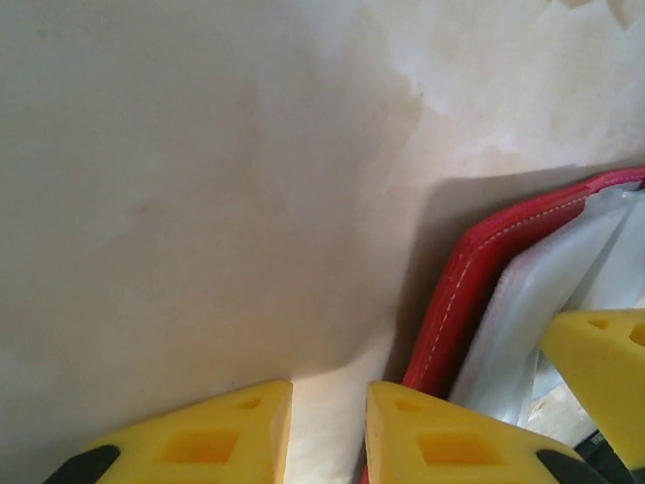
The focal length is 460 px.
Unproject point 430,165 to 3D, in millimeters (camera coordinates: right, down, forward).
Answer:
(20, -14, 85)

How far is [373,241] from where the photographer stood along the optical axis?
8.6 centimetres

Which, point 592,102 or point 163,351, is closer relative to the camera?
point 163,351

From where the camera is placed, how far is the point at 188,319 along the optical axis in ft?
0.226

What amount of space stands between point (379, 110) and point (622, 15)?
0.070 metres

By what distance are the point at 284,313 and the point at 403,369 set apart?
0.052 meters

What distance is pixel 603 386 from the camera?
0.140m

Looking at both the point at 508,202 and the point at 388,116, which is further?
the point at 508,202

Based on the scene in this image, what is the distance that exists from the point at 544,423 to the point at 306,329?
0.229 m

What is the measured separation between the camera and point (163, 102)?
5.1 cm

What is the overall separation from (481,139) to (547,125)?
0.078 ft

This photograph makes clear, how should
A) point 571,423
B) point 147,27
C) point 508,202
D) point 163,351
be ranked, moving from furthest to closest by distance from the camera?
point 571,423 > point 508,202 > point 163,351 > point 147,27

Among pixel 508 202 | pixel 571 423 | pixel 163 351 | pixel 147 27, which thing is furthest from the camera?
pixel 571 423

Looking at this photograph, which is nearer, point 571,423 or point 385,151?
point 385,151

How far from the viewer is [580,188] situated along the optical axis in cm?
12.0

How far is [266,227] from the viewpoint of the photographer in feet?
0.227

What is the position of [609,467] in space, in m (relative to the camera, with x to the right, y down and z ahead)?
(0.250, 0.196, 0.394)

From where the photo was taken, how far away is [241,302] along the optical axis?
0.074 m

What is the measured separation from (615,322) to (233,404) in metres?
0.126

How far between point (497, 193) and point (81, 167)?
0.086 meters

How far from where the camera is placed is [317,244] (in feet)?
0.254

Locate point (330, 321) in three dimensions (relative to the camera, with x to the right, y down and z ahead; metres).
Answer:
(0.002, 0.016, 0.090)

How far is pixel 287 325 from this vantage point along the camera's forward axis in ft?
0.274
